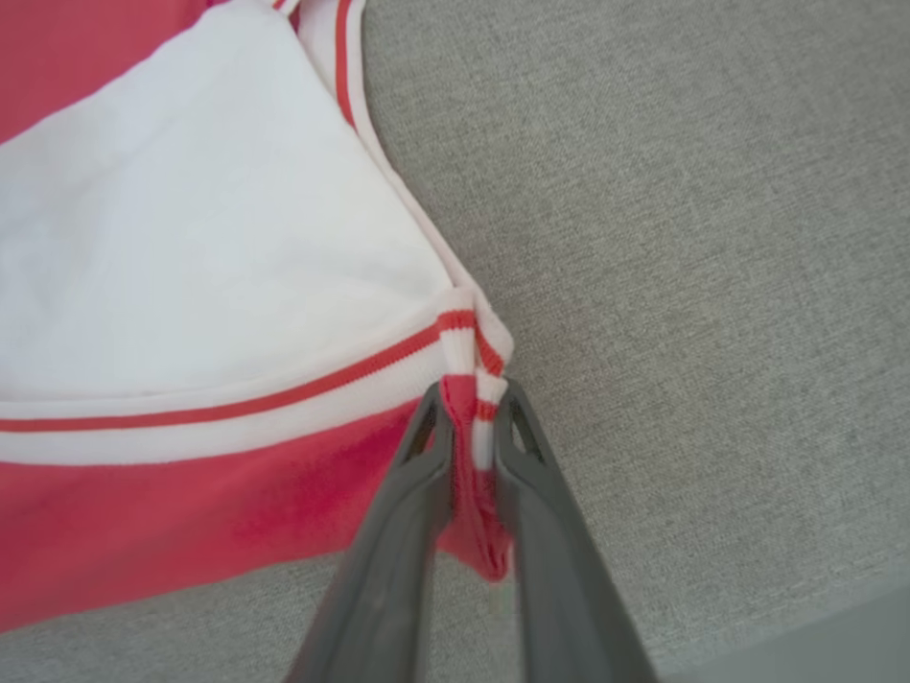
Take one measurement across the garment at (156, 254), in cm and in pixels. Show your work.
Actual span ≈ 16.0 cm
Opposite edges: (129, 70), (204, 581)
Span in pixels = √((204 − 129)² + (581 − 70)²) = 516 px
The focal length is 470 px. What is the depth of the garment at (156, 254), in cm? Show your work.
Distance = focal length × actual span ÷ span in pixels = 470 × 16.0 ÷ 516 = 14.6 cm
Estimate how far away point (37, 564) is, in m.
0.14
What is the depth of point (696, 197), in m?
0.13
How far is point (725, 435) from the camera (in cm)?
12.6
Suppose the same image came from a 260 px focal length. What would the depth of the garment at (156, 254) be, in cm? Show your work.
Distance = focal length × actual span ÷ span in pixels = 260 × 16.0 ÷ 516 = 8.1 cm
